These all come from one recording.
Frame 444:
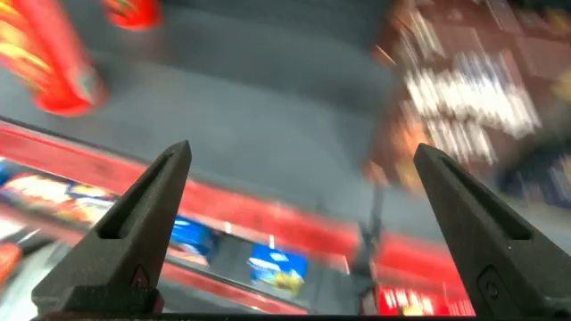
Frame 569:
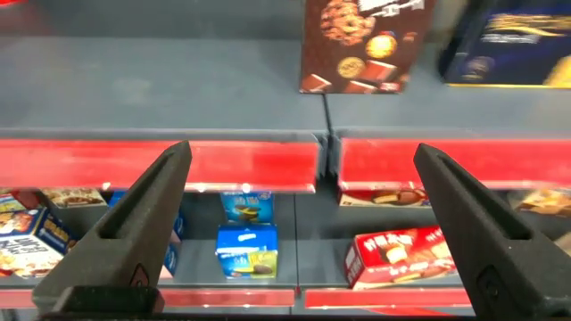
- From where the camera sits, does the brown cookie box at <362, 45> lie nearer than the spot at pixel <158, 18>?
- Yes.
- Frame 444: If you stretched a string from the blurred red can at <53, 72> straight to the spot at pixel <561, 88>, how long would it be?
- Approximately 40.2cm.
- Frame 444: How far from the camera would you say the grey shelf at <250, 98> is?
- Approximately 34.8cm.
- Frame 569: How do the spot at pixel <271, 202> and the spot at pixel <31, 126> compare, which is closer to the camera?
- The spot at pixel <31, 126>.
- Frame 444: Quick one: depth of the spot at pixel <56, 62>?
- Approximately 27.9cm.
